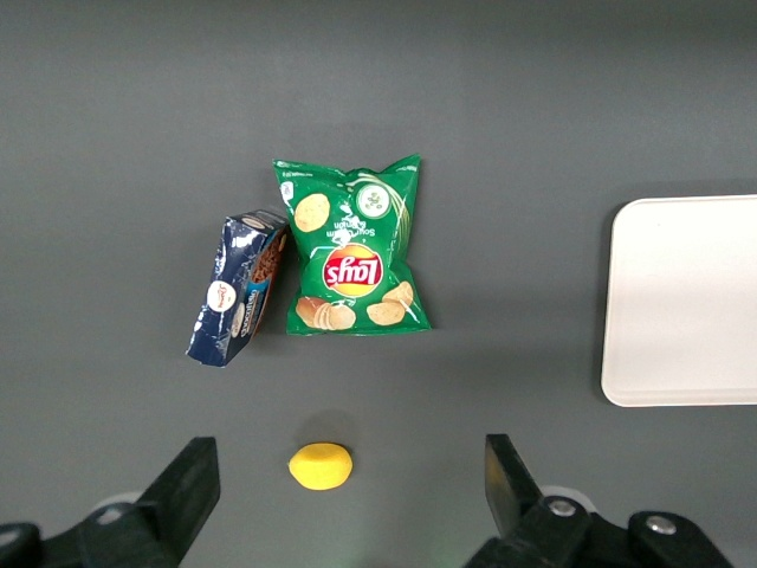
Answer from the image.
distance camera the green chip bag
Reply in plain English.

The camera is 48.3 cm from the green chip bag.

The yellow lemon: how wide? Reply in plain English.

roughly 5.5 cm

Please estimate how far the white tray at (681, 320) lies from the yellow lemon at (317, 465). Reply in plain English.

They're about 48.3 cm apart.

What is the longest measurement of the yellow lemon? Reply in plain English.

My estimate is 7.9 cm.

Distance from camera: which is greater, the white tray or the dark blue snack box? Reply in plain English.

Farther: the white tray

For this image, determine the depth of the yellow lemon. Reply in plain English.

56.9 cm, roughly.

